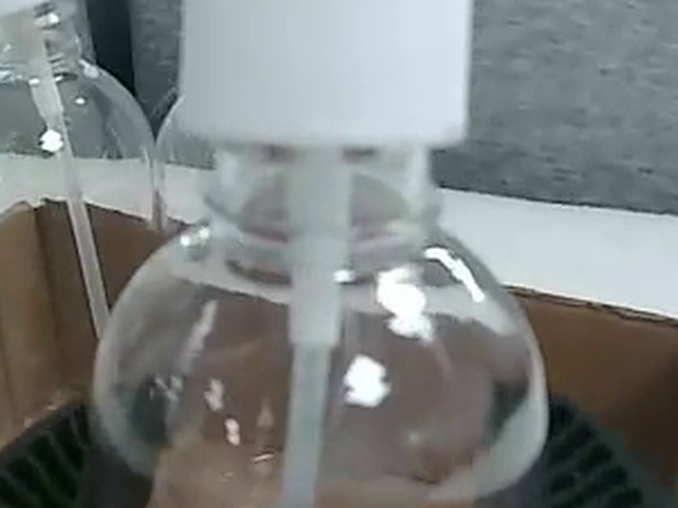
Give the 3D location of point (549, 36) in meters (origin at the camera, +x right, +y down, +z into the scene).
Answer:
(0.072, -0.074, 0.355)

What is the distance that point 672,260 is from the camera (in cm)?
32.3

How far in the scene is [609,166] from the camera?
1.213 ft

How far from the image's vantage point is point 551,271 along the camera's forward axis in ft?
1.03

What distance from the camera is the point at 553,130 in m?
0.37

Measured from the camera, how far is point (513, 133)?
37.3 cm

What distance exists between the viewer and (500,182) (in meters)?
0.38

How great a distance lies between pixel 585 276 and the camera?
312 millimetres

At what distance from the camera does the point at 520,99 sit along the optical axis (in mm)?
367

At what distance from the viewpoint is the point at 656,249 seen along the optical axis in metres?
0.33
